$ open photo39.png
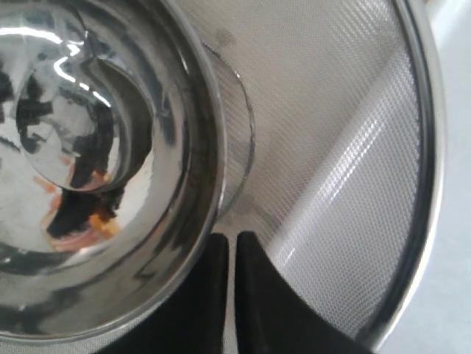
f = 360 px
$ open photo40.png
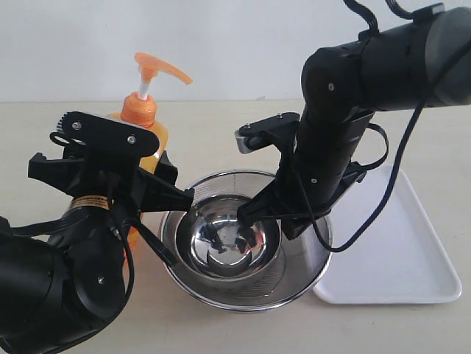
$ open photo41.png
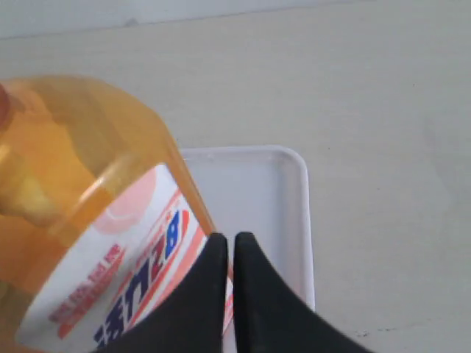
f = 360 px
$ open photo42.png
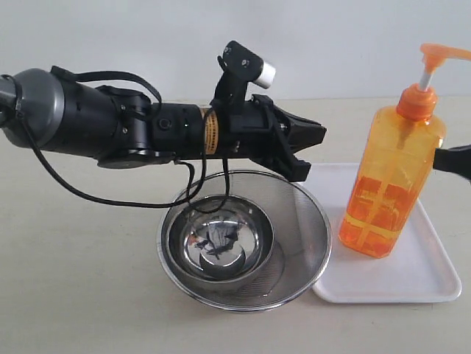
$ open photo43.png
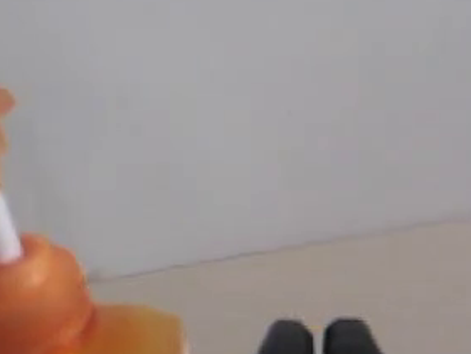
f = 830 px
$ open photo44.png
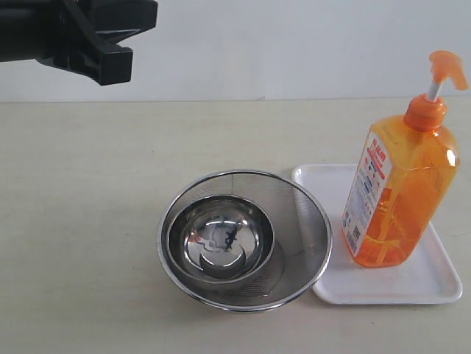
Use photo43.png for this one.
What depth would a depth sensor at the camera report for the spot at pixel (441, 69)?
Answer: 0.636 m
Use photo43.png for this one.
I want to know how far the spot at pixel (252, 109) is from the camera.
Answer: 0.663 m
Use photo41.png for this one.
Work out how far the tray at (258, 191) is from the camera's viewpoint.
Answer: 0.330 m
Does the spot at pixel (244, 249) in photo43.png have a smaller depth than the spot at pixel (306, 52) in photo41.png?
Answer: No
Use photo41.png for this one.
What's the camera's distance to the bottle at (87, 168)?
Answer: 0.101 m
